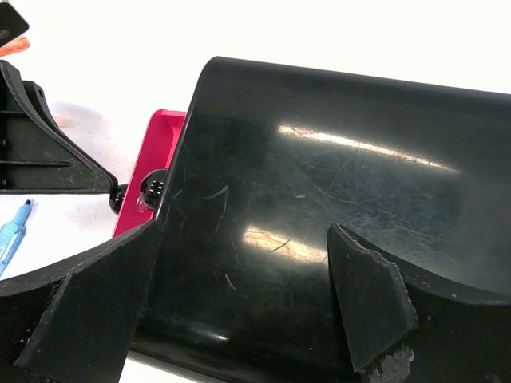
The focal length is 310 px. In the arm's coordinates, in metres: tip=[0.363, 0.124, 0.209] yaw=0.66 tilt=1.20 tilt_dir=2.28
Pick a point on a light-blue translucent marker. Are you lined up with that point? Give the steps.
Light-blue translucent marker: at (13, 231)
Spot straight below the gripper: (245, 233)
Gap right in the image ≈ -0.307 m
Gap up in the image ≈ 0.040 m
Image right, in the arm's axes = (cos(yaw), sin(yaw)) = (cos(0.66), sin(0.66)) = (0.790, 0.613)
Image up, in the arm's axes = (-sin(yaw), cos(yaw)) = (-0.613, 0.790)
Move = gap right × image right + gap up × image up = -0.307 × (0.790, 0.613) + 0.040 × (-0.613, 0.790) = (-0.267, -0.157) m
Target = tip + move = (0.363, 0.124) + (-0.267, -0.157) = (0.096, -0.033) m
Length of the move = √((-0.267)² + (-0.157)²) = 0.310 m
Lined up (within 0.02 m)? 0.310 ≥ 0.02, so no
